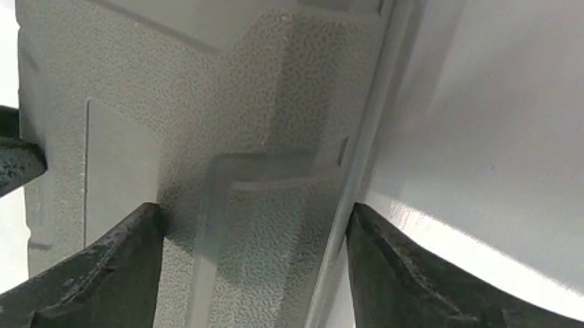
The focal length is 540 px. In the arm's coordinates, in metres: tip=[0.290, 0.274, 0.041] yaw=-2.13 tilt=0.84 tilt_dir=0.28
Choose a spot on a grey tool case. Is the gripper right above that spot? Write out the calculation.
Grey tool case: at (216, 6)
Where the gripper would land: (254, 213)
Offset right in the picture ≈ 0.002 m
Offset up in the picture ≈ 0.058 m
Picture right, in the arm's axes = (cos(yaw), sin(yaw)) = (cos(-2.13), sin(-2.13)) = (-0.531, -0.848)
Picture up, in the arm's axes = (-sin(yaw), cos(yaw)) = (0.848, -0.531)
Move = offset right × picture right + offset up × picture up = 0.002 × (-0.531, -0.848) + 0.058 × (0.848, -0.531) = (0.048, -0.032) m
New position = tip + move = (0.290, 0.274) + (0.048, -0.032) = (0.338, 0.242) m
Length of the move = √(0.048² + (-0.032)²) = 0.058 m
Lined up (within 0.02 m)? 0.058 ≥ 0.02, so no
